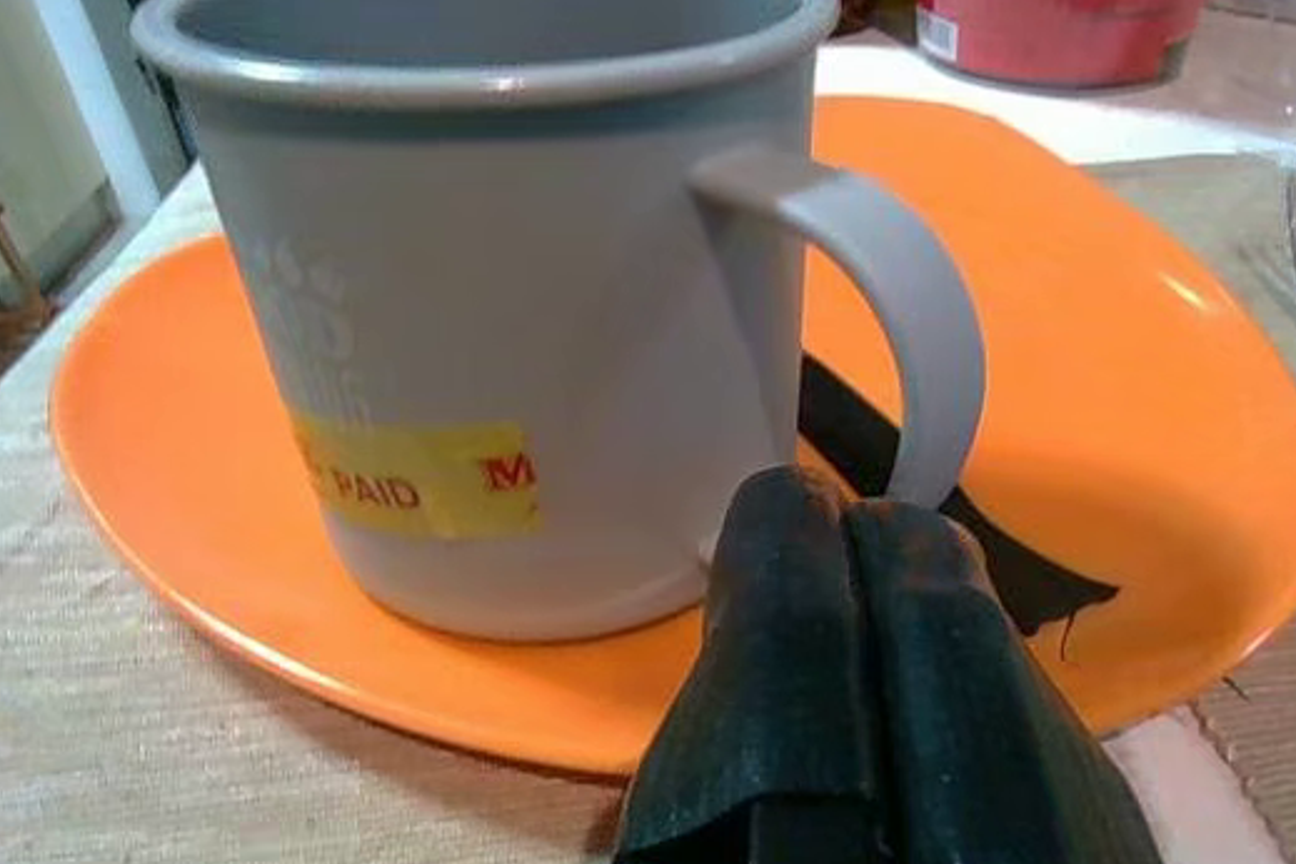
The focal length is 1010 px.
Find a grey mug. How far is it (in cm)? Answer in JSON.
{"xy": [498, 275], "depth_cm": 11.6}
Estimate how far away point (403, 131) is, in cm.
10.8
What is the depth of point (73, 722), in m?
0.146
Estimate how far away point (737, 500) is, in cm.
10.9
